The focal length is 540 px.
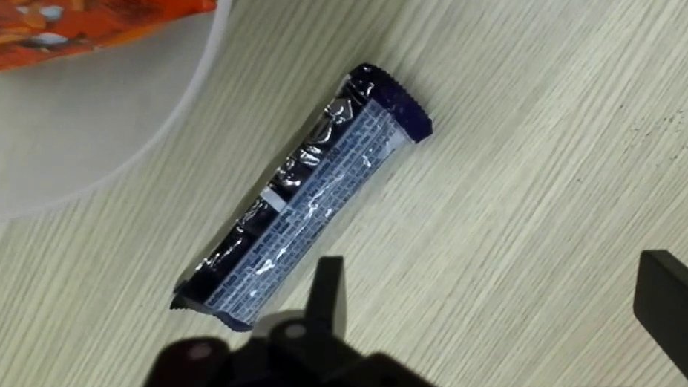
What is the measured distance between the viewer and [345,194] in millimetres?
258

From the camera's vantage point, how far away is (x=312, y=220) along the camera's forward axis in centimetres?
26.2

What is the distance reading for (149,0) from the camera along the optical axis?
19.1cm

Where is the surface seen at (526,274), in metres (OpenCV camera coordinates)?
(0.102, 0.045, 0.293)

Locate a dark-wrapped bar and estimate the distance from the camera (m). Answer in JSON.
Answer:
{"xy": [303, 200], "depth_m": 0.260}

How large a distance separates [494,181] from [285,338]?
0.636 ft

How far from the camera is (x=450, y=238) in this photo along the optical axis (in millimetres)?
288

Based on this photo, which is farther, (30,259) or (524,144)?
(30,259)

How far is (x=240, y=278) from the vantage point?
27.4cm

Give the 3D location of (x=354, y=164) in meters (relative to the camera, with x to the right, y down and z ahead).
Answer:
(0.005, -0.013, 0.254)

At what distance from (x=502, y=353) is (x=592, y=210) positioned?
98 mm

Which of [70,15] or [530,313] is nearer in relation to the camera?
[70,15]

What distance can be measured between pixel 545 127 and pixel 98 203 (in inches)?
9.01

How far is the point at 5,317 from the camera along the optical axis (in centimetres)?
30.2

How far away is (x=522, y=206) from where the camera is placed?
0.924ft

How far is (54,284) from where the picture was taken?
0.296 meters

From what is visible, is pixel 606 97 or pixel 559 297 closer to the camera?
pixel 606 97

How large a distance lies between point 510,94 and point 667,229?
119mm
